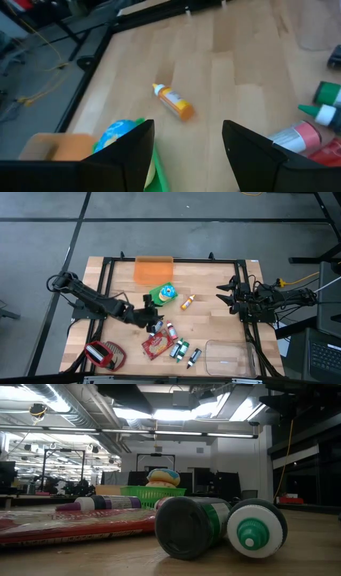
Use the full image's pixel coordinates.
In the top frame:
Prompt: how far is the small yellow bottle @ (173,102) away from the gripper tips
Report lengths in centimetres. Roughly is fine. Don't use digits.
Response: Twenty-two centimetres

